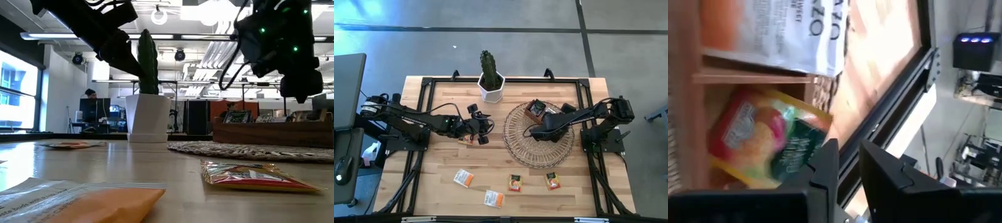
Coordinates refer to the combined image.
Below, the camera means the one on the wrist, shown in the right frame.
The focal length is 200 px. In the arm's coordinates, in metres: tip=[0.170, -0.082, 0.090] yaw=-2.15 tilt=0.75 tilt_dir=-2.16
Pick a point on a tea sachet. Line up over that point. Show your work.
Tea sachet: pixel (764, 145)
Going straight down, the gripper lands at: (807, 123)
Error right in the picture ≈ -0.027 m
Error up in the picture ≈ -0.012 m
Picture right, in the arm's axes = (cos(yaw), sin(yaw)) = (cos(-2.15), sin(-2.15)) = (-0.547, -0.837)
Picture up, in the arm's axes = (-sin(yaw), cos(yaw)) = (0.837, -0.547)
Move = error right × picture right + error up × picture up = -0.027 × (-0.547, -0.837) + (-0.012) × (0.837, -0.547) = (0.005, 0.029) m
New position = tip + move = (0.170, -0.082) + (0.005, 0.029) = (0.175, -0.053) m
Length of the move = √(0.005² + 0.029²) = 0.029 m
Lined up to begin with (within 0.02 m)? 0.029 ≥ 0.02, so no
